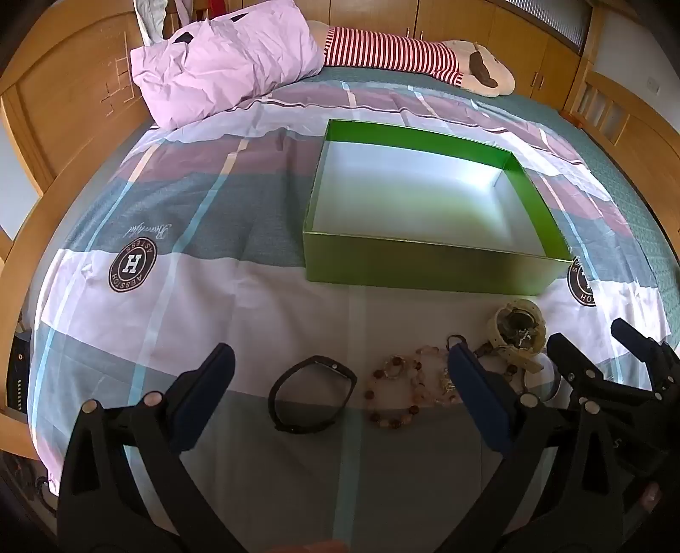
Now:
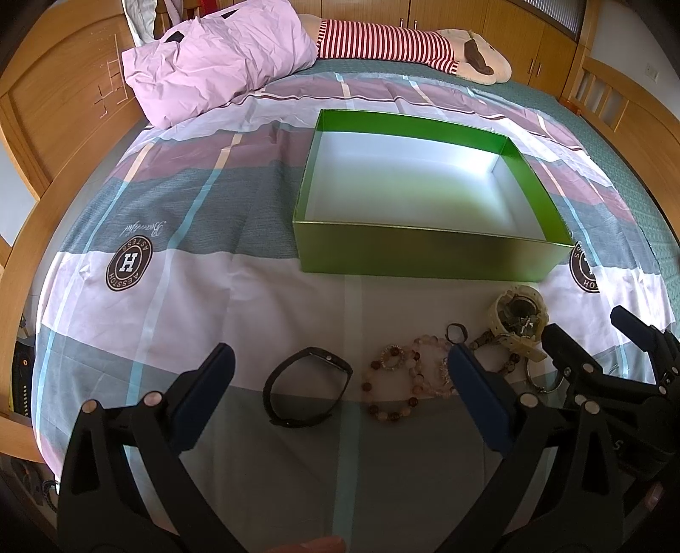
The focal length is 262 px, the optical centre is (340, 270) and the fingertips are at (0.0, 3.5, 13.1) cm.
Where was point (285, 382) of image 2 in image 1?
[290, 390]
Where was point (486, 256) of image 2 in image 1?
[487, 270]
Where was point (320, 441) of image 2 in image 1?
[323, 447]
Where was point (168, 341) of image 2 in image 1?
[171, 345]
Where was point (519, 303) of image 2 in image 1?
[518, 316]
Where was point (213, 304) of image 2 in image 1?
[218, 310]
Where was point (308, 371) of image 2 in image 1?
[313, 379]
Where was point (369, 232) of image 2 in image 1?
[375, 245]
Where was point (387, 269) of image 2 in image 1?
[391, 281]
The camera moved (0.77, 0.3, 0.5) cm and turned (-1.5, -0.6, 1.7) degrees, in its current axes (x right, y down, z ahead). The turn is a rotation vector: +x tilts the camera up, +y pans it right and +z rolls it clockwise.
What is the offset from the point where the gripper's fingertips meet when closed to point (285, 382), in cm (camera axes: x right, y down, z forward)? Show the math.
Same point in image 1: (290, 390)
Lens distortion: small
Corrected for the turn = (290, 390) rotated by (1.5, 0.6, -1.7) degrees = (297, 383)
Shift in x = 297 - 285 = 12 px
Pixels from centre = 297 - 340 = -43 px
Depth = (focal length · move right - pixels from centre · move ahead) / shift = (262 · 0.77 - (-43) · 0.5) / 12 = (201.74 - (-21.5)) / 12 = 223.24 / 12 = 18.6 cm
Right of the camera ≈ -4.2 cm
Down from the camera ≈ 8.7 cm
Offset = (right, down, depth) - fingertips = (-4.2, 8.7, 18.6) - (0.0, 3.5, 13.1) = (-4.2, 5.2, 5.5) cm
Between the fingers? no
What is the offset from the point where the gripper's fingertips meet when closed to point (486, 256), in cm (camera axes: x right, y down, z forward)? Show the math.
Same point in image 1: (487, 270)
Lens distortion: too large to triangulate
Depth by eye ≈ 20.9 cm
Right of the camera ≈ 13.1 cm
Down from the camera ≈ -1.3 cm
Offset = (right, down, depth) - fingertips = (13.1, -1.3, 20.9) - (0.0, 3.5, 13.1) = (13.1, -4.8, 7.8) cm
Between the fingers? no
